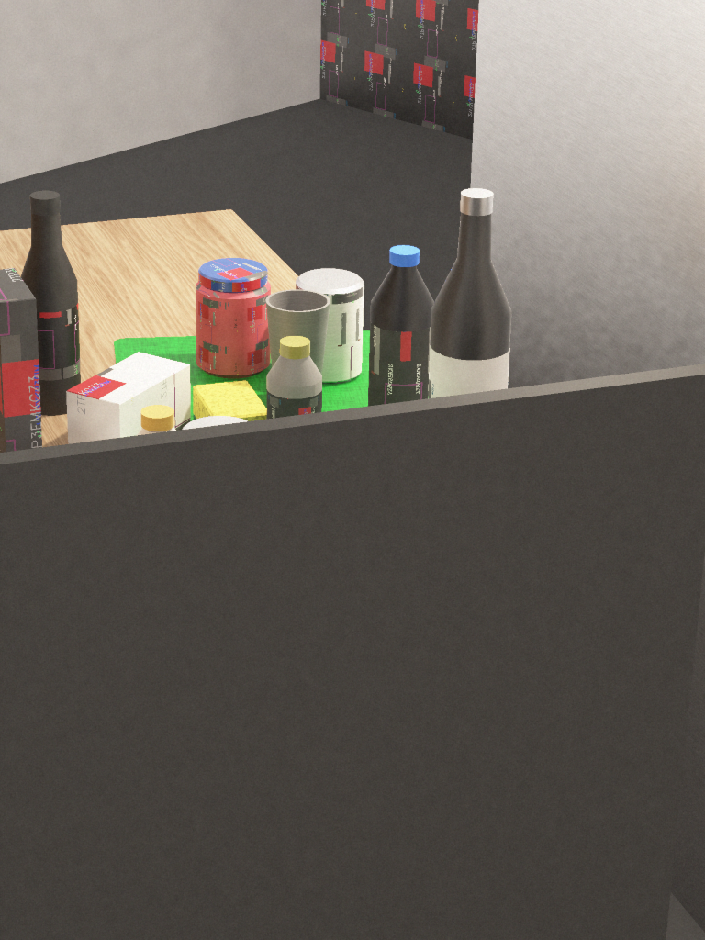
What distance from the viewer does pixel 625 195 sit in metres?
2.602

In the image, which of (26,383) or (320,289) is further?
(320,289)

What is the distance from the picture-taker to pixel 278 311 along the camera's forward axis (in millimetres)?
2258

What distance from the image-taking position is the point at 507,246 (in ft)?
9.682

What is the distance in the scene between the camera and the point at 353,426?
5.369ft

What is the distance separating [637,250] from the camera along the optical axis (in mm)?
2592

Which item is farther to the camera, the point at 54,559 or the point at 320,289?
the point at 320,289

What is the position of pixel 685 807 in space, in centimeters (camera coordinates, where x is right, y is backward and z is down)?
(40.7, -266.2, 41.2)

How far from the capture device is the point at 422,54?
5.780 meters

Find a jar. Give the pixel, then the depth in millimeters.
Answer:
(232, 318), 2343 millimeters

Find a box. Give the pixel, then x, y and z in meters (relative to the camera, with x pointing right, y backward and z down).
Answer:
(125,397), at (-0.224, -2.143, -0.071)

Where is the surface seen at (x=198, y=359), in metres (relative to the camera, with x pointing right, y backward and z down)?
(-0.169, -2.389, -0.121)

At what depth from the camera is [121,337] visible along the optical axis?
8.157 feet

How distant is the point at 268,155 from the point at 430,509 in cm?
398.7

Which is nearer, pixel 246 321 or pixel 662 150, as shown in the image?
pixel 246 321

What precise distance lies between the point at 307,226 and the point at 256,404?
9.506 feet

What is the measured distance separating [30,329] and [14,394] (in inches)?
2.69

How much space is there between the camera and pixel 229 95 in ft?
19.091

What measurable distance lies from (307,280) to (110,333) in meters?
0.277
